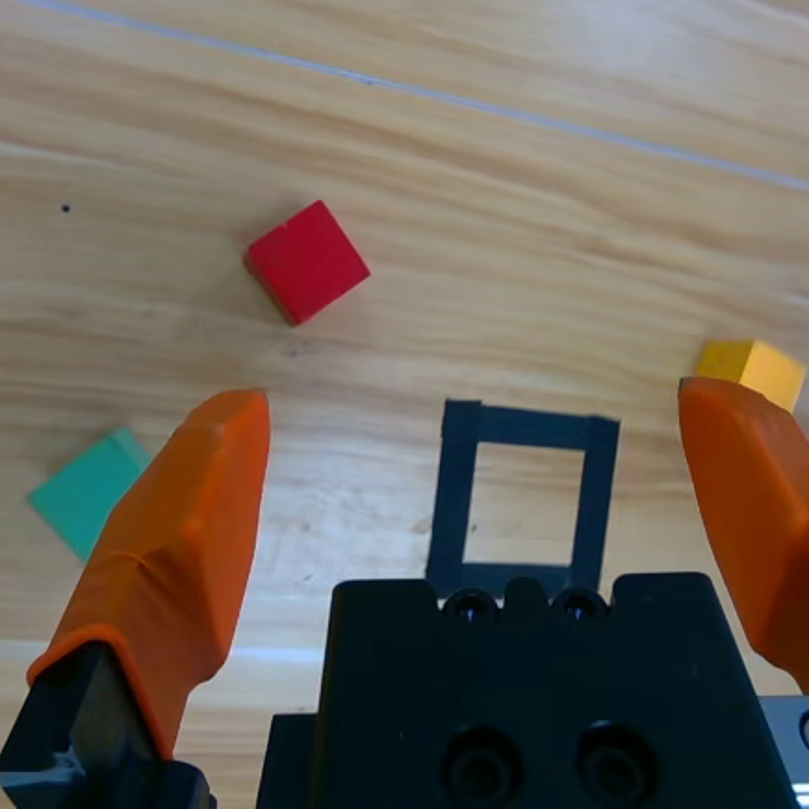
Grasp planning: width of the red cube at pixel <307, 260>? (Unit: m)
0.043
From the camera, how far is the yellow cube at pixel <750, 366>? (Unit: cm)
38.3
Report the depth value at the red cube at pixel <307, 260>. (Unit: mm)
316
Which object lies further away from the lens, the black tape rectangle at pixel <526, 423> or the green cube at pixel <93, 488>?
black tape rectangle
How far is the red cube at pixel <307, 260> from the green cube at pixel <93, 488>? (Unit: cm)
12.8
